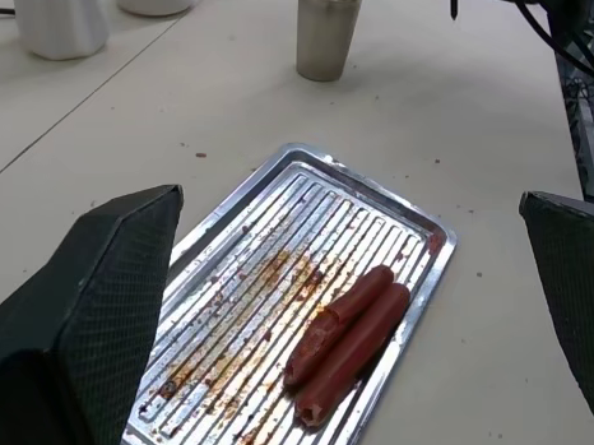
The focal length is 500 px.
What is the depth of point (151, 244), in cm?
8.2
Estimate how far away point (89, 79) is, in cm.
43.8
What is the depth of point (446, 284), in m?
0.299
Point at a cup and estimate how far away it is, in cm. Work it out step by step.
Location: (328, 17)
Endpoints: (298, 19), (352, 34)
Apparent size = sqrt((352 - 298)^2 + (34 - 19)^2) = 56 px
Real size ≈ 5.0 cm
Distance = focal length * real size / apparent size = 500 * 5.0 / 56 = 44.6 cm
